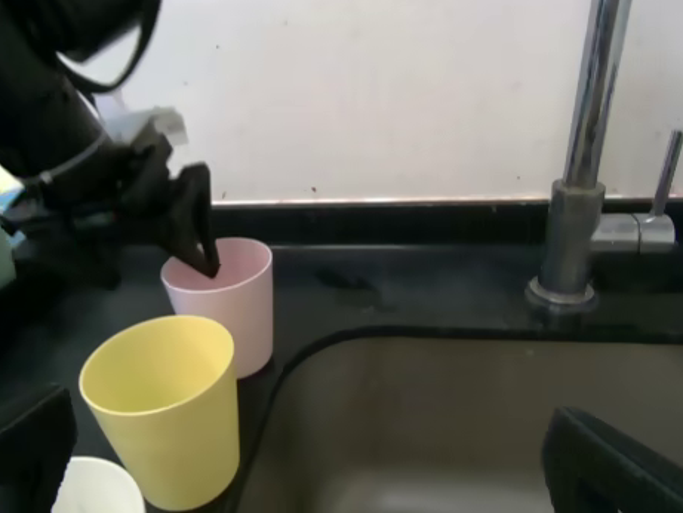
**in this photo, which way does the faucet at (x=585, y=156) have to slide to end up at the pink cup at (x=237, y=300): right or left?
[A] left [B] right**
A

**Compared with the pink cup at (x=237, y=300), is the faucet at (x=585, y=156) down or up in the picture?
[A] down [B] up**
B

